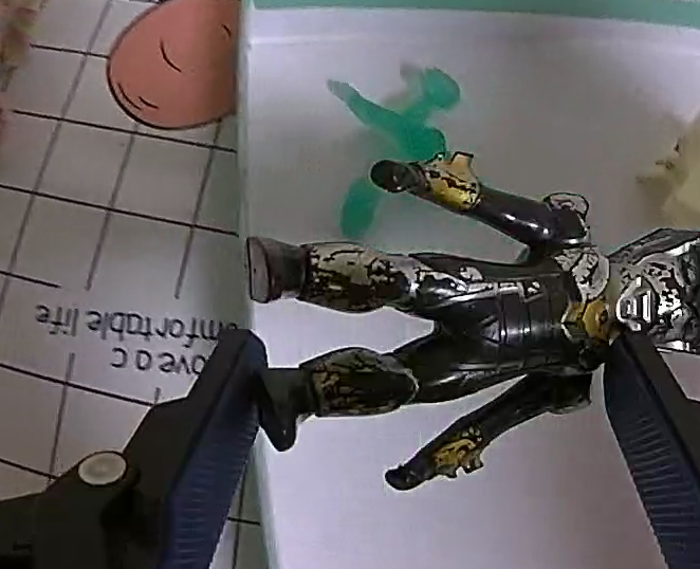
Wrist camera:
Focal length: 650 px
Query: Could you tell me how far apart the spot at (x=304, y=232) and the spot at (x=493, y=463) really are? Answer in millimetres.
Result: ~94 mm
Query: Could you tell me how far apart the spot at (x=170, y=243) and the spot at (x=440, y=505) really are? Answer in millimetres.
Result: ~116 mm
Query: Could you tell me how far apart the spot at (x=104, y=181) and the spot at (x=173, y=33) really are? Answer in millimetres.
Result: ~66 mm
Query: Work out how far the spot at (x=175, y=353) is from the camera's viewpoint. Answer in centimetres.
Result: Around 19.5 cm.
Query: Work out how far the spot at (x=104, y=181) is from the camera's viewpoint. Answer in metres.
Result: Maybe 0.208 m.
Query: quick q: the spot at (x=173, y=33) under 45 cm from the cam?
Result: yes
